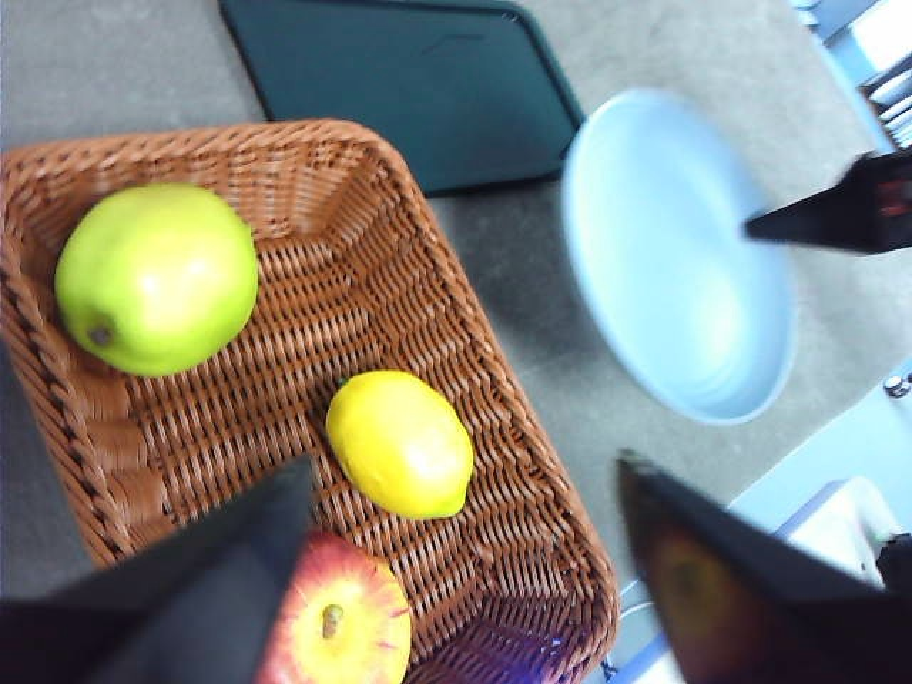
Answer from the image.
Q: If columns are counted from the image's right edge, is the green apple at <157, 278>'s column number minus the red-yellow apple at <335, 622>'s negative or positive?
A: positive
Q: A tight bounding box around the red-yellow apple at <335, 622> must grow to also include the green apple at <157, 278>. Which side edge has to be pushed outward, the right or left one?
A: left
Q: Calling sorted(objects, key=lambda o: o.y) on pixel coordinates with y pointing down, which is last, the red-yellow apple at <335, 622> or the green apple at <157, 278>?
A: the red-yellow apple
